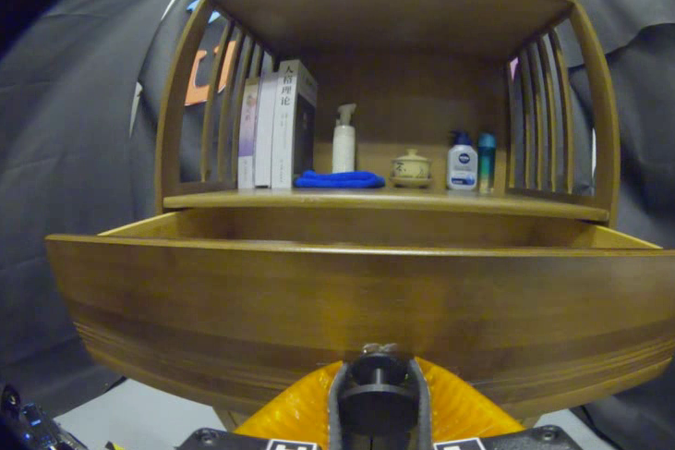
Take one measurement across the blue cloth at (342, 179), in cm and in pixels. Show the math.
Real size: about 14.5 cm
Opposite edges: (296, 178), (383, 180)
Size in pixels = sqrt((383 - 296)^2 + (180 - 178)^2) = 87 px
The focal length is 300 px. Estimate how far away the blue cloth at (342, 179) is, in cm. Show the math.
Distance from the camera = focal length * real size / size in pixels = 300 * 14.5 / 87 = 50.0 cm
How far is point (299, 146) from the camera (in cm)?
49.4
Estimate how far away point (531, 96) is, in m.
0.437
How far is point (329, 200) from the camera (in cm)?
27.3
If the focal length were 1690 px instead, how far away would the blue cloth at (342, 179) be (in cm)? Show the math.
Distance from the camera = focal length * real size / size in pixels = 1690 * 14.5 / 87 = 281.7 cm
